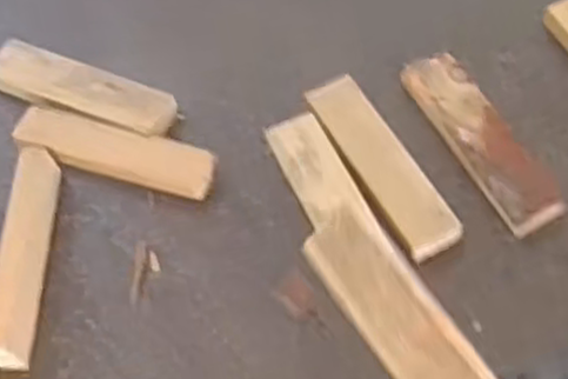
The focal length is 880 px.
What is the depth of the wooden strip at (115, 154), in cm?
66.5
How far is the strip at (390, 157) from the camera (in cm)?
65.0
